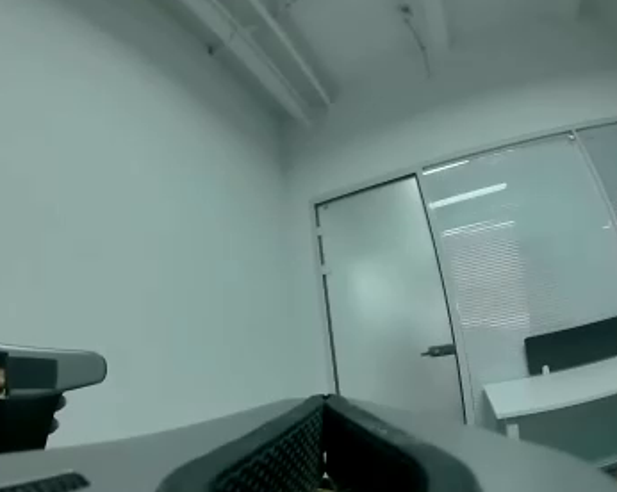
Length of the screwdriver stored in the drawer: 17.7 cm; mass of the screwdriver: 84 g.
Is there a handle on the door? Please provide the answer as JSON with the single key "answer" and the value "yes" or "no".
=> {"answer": "yes"}
In this picture, how far from the camera is the door at pixel (382, 295) in meters? Answer in JSON.
=> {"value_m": 1.92}
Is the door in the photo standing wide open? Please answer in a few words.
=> No, it is not.
Estimate, in the real 3D scene, the distance from point (209, 41) to the door at pixel (382, 295). Measure in meters. Answer in JSON.
=> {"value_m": 2.54}
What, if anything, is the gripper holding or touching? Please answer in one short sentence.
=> No object can be clearly seen in the gripper's grasp.
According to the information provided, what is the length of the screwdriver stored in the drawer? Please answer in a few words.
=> 17.7 cm
Depth of point (382, 182) from the viewer in meters? Answer in JSON.
=> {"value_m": 2.14}
